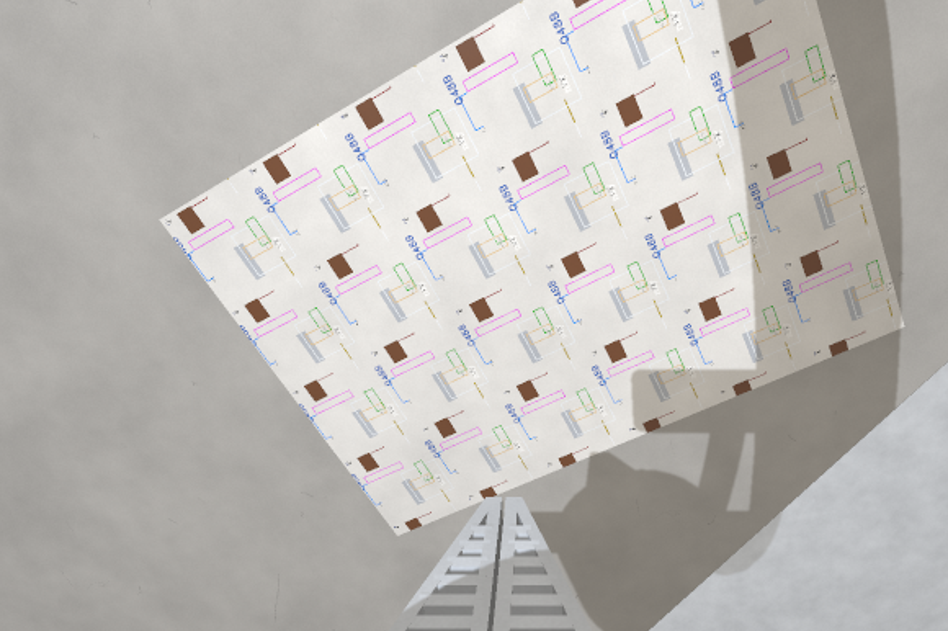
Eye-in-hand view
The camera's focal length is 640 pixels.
**Is the closest approach of the TCP's axis to the sheet of paper at (553, 241) within 0.02m? Yes or no?**
no

**How should I move — left/right, up/down — so the gripper aims at the spot at pixel (654, 89) in meters?**
0.057m to the right; 0.097m up

**How much higher or lower than the tool line is the spot at pixel (97, 10), as seen by the wrist camera in meters?**
0.126m up

**distance left right from fingers to the spot at pixel (847, 363) in meters?**
0.167m to the right

**Do we move right or left to line up with the spot at pixel (97, 10)?**
left

**0.088m forward along the gripper axis — would that still leave it short of the sheet of paper at (553, 241)? Yes or no?**
yes

